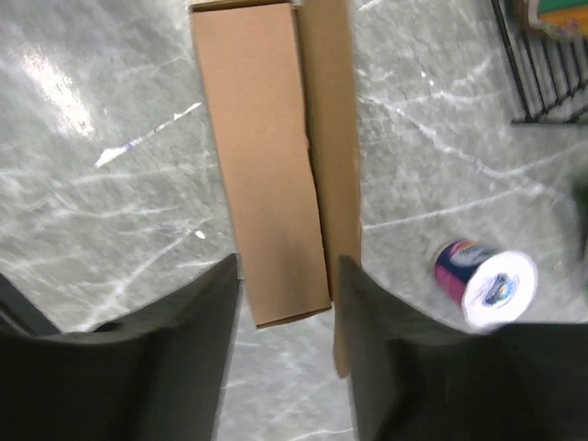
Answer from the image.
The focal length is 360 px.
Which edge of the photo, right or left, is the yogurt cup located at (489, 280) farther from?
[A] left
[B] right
A
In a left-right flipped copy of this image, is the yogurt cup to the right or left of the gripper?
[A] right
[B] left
B
